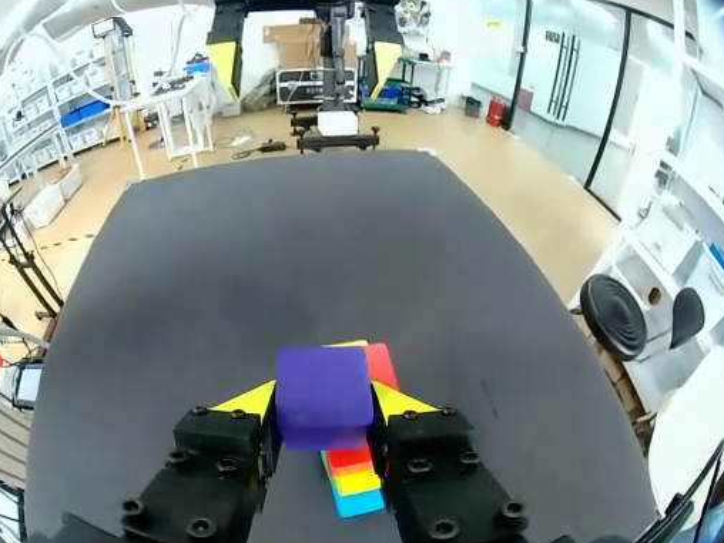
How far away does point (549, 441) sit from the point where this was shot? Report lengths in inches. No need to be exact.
Roughly 9 inches

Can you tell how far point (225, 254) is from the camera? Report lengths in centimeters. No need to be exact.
Roughly 36 centimeters

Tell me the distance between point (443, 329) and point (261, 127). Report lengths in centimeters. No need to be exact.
Roughly 326 centimeters

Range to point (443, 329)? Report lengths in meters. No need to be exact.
Roughly 0.31 meters

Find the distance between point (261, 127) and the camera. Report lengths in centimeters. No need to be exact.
Roughly 288 centimeters

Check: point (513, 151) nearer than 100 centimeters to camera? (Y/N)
N

